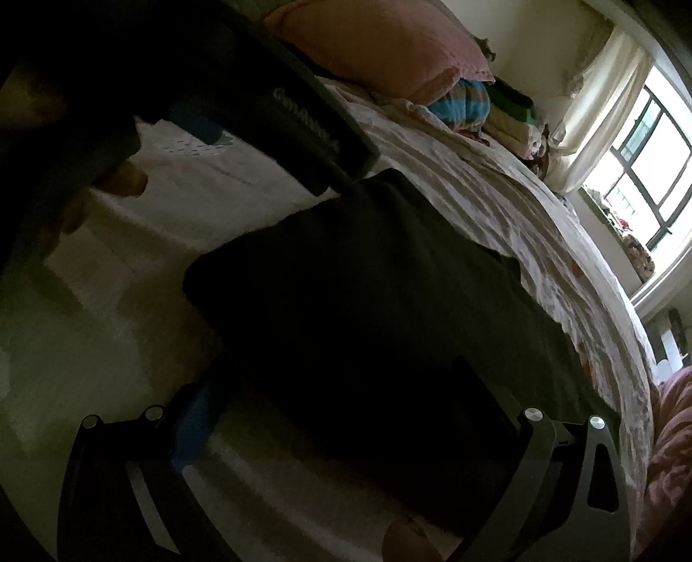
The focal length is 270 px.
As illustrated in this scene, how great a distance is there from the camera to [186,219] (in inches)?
5.32

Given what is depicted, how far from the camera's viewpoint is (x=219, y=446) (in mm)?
77

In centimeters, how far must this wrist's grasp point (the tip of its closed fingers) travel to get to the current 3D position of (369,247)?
6.1

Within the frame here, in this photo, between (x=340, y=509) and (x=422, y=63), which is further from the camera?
(x=422, y=63)

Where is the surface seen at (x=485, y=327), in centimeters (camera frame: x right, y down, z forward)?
(8.8, 2.7, 14.7)

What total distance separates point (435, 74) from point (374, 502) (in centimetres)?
65.2

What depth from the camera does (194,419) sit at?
6.7 centimetres

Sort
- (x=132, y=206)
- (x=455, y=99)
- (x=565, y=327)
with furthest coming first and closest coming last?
1. (x=455, y=99)
2. (x=565, y=327)
3. (x=132, y=206)

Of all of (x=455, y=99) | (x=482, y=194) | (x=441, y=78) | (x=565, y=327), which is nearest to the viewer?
(x=565, y=327)

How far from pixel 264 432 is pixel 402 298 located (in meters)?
0.090

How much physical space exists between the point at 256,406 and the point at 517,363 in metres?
0.158

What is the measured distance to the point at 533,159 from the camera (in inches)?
50.51

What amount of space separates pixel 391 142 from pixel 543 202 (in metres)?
0.766

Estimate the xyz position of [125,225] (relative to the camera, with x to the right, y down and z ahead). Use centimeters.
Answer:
(-12.5, -3.3, 11.0)

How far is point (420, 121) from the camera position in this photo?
1.420 ft

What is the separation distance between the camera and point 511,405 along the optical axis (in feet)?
0.232

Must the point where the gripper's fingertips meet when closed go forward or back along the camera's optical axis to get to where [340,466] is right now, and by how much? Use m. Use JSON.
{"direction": "back", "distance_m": 0.040}

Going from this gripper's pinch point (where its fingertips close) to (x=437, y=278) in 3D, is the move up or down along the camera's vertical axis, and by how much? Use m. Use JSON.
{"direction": "up", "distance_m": 0.040}

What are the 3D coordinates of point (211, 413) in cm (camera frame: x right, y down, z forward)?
(-4.7, 4.7, 7.8)

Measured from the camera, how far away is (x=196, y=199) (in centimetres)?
14.8

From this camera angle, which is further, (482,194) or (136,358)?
(482,194)

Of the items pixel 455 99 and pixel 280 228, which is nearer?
pixel 280 228

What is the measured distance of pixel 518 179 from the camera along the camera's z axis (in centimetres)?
75.4

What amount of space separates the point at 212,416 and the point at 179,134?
0.244m

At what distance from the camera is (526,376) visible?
0.464 feet

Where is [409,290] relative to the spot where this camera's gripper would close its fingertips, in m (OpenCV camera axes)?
(0.033, -0.033, 0.008)
